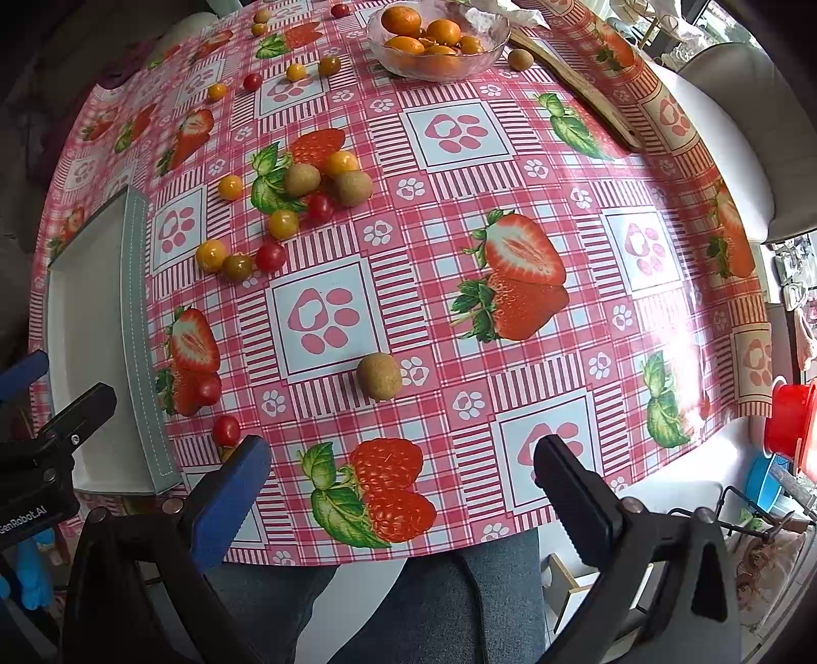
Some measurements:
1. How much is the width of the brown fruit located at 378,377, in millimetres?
25 mm.
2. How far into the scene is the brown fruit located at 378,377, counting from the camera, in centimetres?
17.6 cm.
